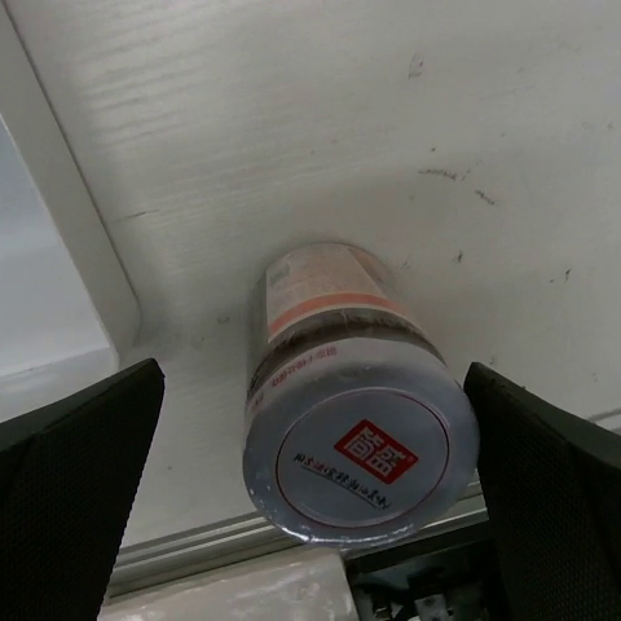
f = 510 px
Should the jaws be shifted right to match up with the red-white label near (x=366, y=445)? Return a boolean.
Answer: True
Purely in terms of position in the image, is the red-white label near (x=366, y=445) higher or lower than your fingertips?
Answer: Lower
